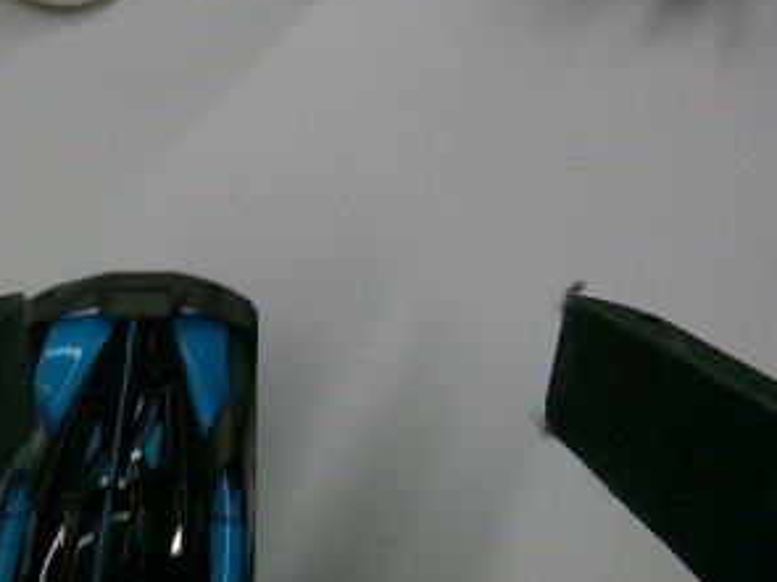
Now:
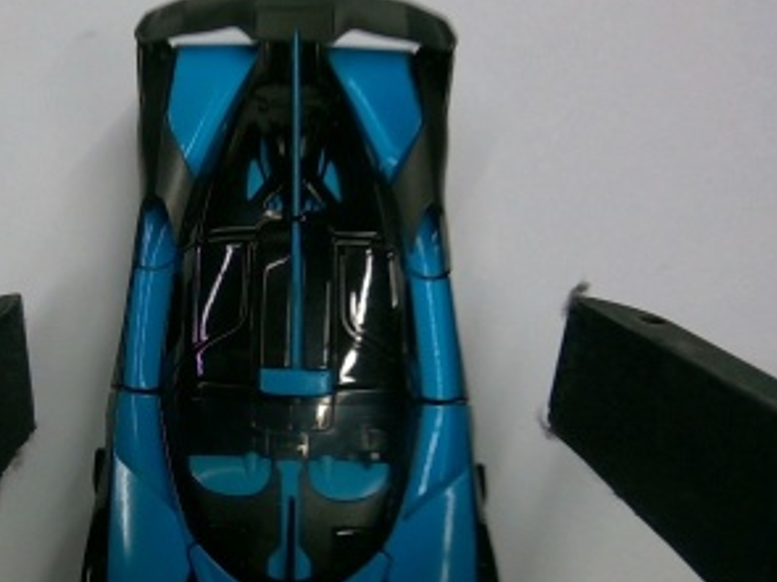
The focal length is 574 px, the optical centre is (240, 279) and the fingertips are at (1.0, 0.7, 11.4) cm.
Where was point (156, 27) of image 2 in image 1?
[31, 312]
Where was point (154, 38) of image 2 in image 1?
[30, 320]
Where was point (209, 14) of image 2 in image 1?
[74, 298]
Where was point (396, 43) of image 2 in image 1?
[217, 317]
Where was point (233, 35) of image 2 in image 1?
[95, 311]
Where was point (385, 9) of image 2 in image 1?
[207, 291]
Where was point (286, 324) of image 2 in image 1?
out of view
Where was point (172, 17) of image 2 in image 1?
[44, 303]
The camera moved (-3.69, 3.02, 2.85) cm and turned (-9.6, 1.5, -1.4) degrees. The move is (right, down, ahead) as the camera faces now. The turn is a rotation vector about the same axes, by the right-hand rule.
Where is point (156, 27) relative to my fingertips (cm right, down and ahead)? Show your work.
In image 1: (31, 312)
Lens distortion: small
Corrected for the turn = (31, 312) rotated by (9.6, -1.5, 1.4) degrees = (13, 210)
Shift in y = 210 − 27 = 183 px
Pixels from centre = 210 − 279 = -69 px
Depth = (focal length × move down − pixels from centre × move ahead) ÷ shift = (574 × 3.02 − (-69) × 2.85) ÷ 183 = (1733.48 − (-196.65)) ÷ 183 = 1930.13 ÷ 183 = 10.5 cm
Right of the camera = (x − centre x) × depth ÷ focal length = (156 − 240) × 10.5 ÷ 574 = -1.5 cm
Down from the camera = (y − centre y) × depth ÷ focal length = (27 − 279) × 10.5 ÷ 574 = -4.6 cm
Offset = (right, down, depth) − fingertips = (-1.5, -4.6, 10.5) − (1.0, 0.7, 11.4) = (-2.5, -5.3, -0.9) cm
Would closing now pinch that exact spot? no
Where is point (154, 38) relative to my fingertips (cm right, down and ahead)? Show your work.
In image 1: (30, 320)
Lens distortion: small
Corrected for the turn = (30, 320) rotated by (9.6, -1.5, 1.4) degrees = (12, 218)
Shift in y = 218 − 38 = 180 px
Pixels from centre = 218 − 279 = -61 px
Depth = (focal length × move down − pixels from centre × move ahead) ÷ shift = (574 × 3.02 − (-61) × 2.85) ÷ 180 = (1733.48 − (-173.85)) ÷ 180 = 1907.33 ÷ 180 = 10.6 cm
Right of the camera = (x − centre x) × depth ÷ focal length = (154 − 240) × 10.6 ÷ 574 = -1.6 cm
Down from the camera = (y − centre y) × depth ÷ focal length = (38 − 279) × 10.6 ÷ 574 = -4.5 cm
Offset = (right, down, depth) − fingertips = (-1.6, -4.5, 10.6) − (1.0, 0.7, 11.4) = (-2.6, -5.2, -0.8) cm
Would closing now pinch that exact spot? no
